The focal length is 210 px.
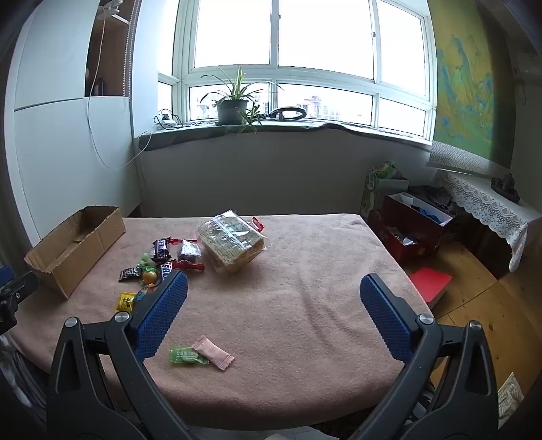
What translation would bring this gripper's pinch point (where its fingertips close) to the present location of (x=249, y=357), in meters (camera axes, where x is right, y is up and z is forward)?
(-0.028, -0.129, 0.067)

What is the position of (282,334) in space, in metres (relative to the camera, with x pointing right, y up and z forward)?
(0.012, -0.149, 0.227)

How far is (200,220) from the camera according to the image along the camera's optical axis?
479 mm

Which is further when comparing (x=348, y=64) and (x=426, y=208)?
(x=348, y=64)

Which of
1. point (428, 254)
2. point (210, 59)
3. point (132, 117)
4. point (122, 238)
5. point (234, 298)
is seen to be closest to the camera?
point (234, 298)

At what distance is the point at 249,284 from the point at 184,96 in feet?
5.15

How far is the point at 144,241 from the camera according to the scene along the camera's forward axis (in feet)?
1.29

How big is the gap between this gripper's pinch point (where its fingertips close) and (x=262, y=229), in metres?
0.28

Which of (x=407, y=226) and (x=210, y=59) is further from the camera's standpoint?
(x=210, y=59)

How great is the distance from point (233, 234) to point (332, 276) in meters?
0.18

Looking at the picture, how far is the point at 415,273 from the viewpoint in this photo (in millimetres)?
608

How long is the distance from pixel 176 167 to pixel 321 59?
140.3cm

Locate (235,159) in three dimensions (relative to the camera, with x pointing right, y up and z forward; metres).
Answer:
(-0.156, 0.230, 0.852)

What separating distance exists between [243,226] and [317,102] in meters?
1.50

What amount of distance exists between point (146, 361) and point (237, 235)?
0.24m

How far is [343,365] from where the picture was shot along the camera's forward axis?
7.16 inches

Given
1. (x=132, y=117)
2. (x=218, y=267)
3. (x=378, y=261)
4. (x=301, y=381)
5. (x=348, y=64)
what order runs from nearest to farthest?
(x=301, y=381) → (x=218, y=267) → (x=378, y=261) → (x=132, y=117) → (x=348, y=64)

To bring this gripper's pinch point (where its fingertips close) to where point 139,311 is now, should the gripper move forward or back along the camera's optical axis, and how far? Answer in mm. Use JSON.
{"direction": "back", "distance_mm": 63}

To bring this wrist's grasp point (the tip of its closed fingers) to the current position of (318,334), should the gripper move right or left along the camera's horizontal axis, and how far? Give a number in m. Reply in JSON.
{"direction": "right", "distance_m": 0.057}

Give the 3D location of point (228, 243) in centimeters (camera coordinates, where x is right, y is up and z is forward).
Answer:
(-7.0, -4.9, 33.0)

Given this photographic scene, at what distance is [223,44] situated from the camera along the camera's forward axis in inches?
46.43

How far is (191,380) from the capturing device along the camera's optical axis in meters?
0.16

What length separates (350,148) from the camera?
87.6 cm

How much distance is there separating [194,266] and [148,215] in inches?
31.40

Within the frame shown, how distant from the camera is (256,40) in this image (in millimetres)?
1188

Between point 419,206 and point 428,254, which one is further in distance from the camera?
point 419,206

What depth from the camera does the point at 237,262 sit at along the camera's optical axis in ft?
1.05
